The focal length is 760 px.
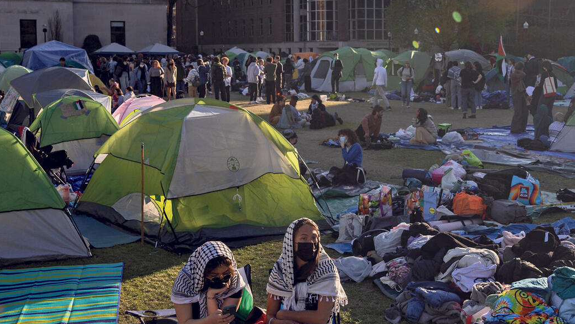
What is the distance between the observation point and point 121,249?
9440 millimetres

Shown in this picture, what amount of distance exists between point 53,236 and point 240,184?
2.35 metres

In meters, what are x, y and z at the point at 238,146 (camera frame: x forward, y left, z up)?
(9.89, 0.64, 0.20)

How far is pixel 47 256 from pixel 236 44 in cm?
6604

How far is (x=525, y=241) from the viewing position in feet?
24.9

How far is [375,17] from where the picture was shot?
2342 inches

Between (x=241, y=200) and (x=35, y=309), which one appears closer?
(x=35, y=309)

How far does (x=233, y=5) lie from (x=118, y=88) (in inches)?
1976

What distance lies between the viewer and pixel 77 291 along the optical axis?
25.9 feet

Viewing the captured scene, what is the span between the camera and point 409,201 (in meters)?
10.5

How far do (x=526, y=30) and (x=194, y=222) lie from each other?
150 feet

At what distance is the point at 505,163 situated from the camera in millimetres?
14726

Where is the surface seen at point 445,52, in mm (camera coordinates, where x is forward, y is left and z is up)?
(37755, -7944, 5493)

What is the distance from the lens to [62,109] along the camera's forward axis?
15.0 m

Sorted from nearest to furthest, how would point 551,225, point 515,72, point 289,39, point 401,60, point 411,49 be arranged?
point 551,225 → point 515,72 → point 401,60 → point 411,49 → point 289,39

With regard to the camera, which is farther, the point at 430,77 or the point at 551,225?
the point at 430,77

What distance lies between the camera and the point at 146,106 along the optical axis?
16392 mm

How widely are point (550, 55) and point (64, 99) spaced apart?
142 feet

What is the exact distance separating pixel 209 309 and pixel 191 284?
8.1 inches

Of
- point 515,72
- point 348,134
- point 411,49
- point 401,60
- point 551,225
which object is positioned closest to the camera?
point 551,225

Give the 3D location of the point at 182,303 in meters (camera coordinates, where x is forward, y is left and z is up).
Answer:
(5.08, 0.70, -0.94)

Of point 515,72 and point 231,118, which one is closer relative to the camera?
point 231,118

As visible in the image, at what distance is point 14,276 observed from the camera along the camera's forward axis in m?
8.34
